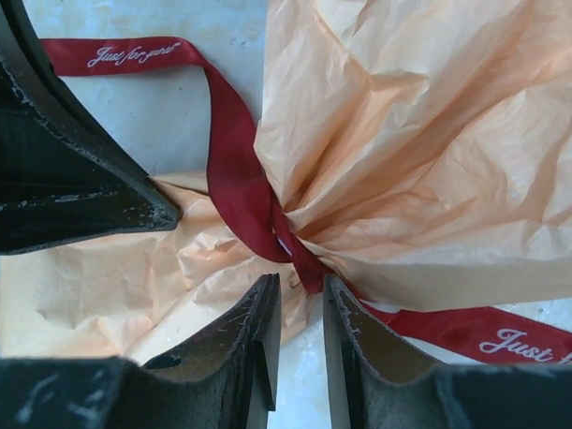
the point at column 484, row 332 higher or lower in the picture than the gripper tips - lower
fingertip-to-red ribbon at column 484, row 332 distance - 3.6 in
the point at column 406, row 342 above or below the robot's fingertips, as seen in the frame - below
